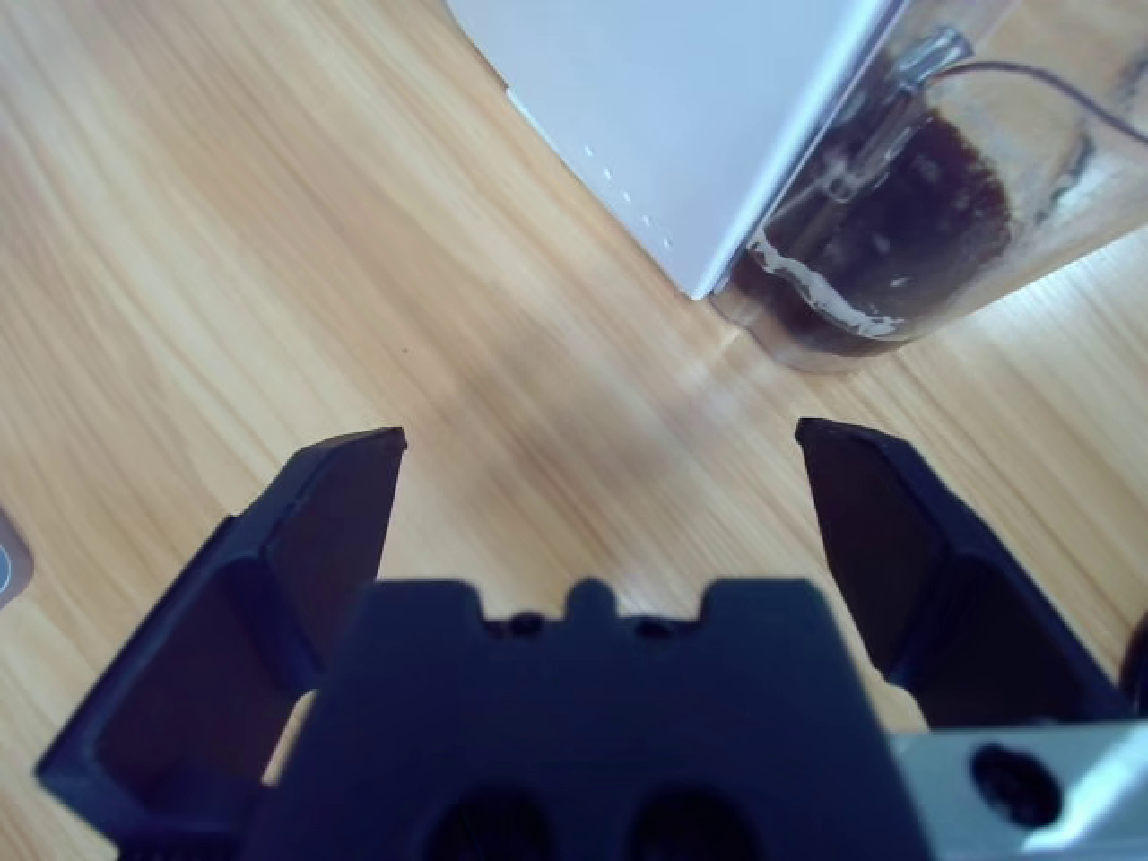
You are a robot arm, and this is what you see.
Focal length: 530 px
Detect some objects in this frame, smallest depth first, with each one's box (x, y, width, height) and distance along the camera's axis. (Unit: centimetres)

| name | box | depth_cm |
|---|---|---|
| black round object | [970, 744, 94, 85] | 4.7 |
| clear cup with dark liquid | [712, 0, 436, 371] | 11.7 |

